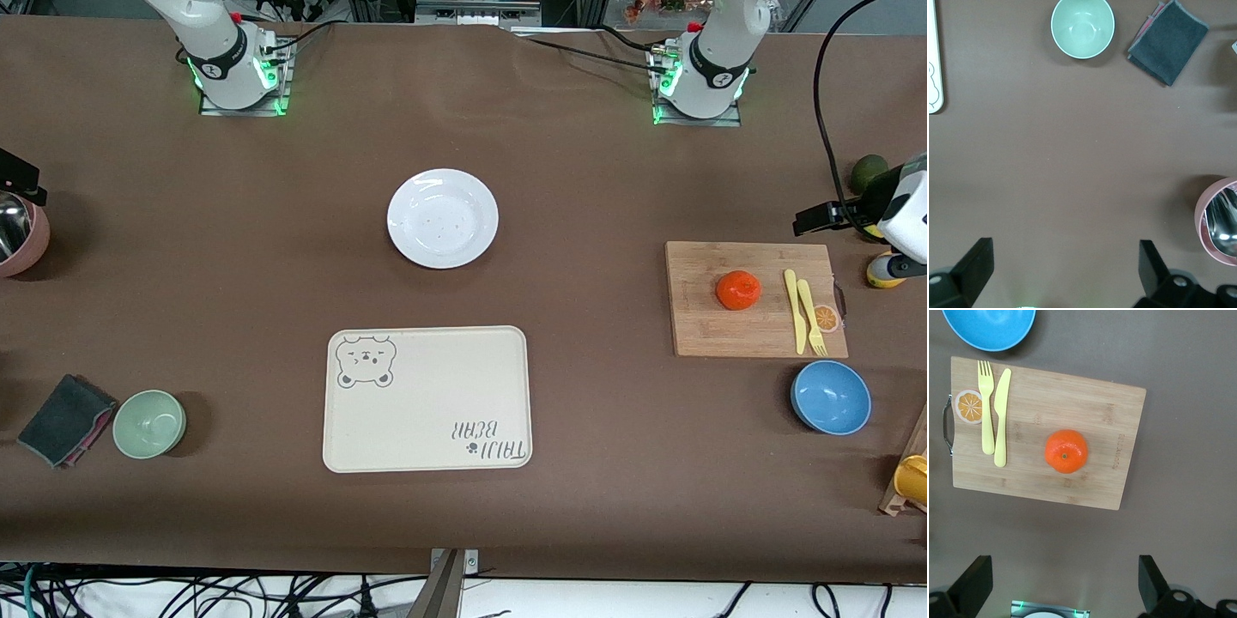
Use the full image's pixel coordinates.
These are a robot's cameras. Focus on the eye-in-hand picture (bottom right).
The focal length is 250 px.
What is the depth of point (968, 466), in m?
0.463
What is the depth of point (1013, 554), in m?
0.544
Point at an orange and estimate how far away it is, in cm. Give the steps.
Location: (1066, 450)
Edge pixels: (1066, 429), (1066, 473)
Size in pixels = 473 − 429 = 44 px
Actual size ≈ 7.5 cm
Depth = focal length × actual size / size in pixels = 250 × 7.5 / 44 = 42.6 cm
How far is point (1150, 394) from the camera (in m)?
0.437
